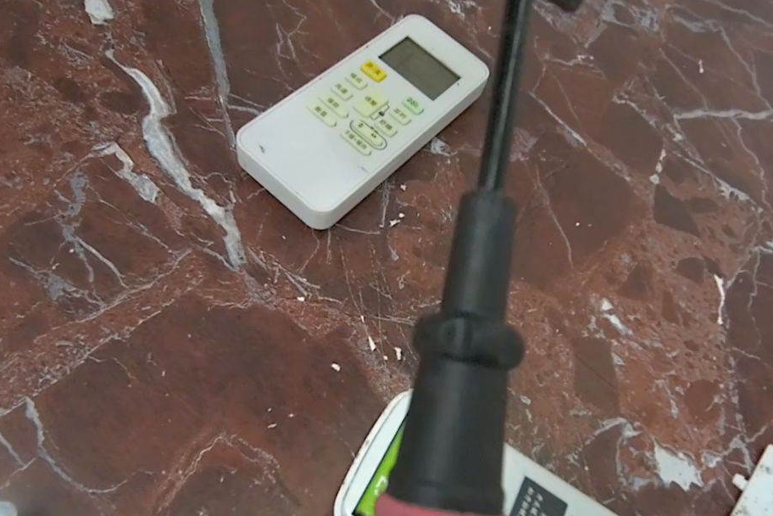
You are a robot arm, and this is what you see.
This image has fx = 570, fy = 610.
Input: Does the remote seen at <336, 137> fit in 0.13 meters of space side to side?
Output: Yep
